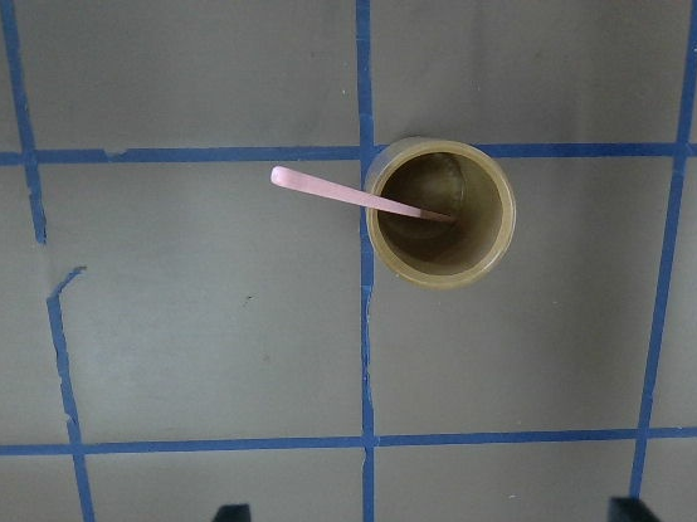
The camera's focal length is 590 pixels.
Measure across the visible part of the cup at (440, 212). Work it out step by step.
Actual size ≈ 8.0 cm
Edge pixels: (440, 140), (440, 288)
Size in the image = 288 - 140 = 148 px
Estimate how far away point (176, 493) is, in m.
0.50
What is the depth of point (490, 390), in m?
0.48
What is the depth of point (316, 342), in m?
0.47
